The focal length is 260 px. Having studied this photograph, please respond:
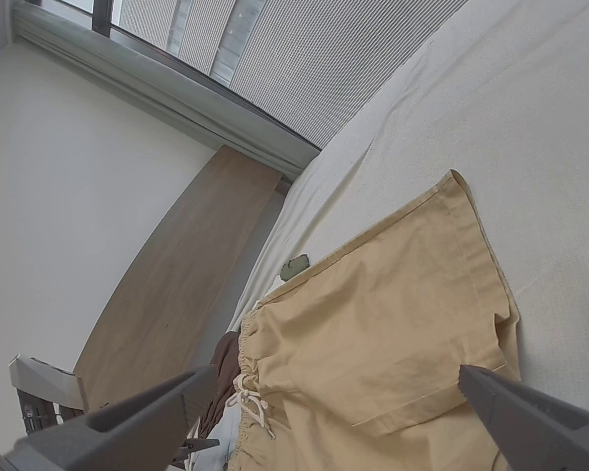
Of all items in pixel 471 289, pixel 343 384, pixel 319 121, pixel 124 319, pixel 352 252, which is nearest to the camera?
pixel 471 289

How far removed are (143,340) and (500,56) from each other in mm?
1283

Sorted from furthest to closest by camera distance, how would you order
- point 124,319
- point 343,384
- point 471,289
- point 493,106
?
point 124,319
point 493,106
point 343,384
point 471,289

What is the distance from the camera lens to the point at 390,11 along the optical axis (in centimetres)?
78.9

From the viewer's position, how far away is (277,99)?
129.0 centimetres

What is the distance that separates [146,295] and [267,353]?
801 mm

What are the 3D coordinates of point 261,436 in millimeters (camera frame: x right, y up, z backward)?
(-61, -308, -344)

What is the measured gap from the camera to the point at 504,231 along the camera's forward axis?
164 mm

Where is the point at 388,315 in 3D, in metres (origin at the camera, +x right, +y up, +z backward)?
(0.096, -0.083, -0.250)

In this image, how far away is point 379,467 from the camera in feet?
0.51

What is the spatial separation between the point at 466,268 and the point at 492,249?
2.7cm

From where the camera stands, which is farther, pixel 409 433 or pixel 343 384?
pixel 343 384

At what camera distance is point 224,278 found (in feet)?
3.73

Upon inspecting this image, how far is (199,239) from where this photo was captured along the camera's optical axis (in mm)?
1174

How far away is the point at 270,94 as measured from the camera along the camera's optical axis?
1.28 m

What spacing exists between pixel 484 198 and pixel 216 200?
1.23 m

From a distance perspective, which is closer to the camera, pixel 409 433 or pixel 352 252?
pixel 409 433

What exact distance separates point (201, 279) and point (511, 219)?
3.659 ft

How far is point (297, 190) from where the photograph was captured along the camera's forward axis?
1200 mm

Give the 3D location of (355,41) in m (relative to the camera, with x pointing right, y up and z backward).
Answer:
(0.234, 0.830, -0.936)

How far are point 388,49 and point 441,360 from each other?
3.927 feet

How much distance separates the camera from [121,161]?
1238 mm

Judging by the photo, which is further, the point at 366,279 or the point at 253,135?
the point at 253,135
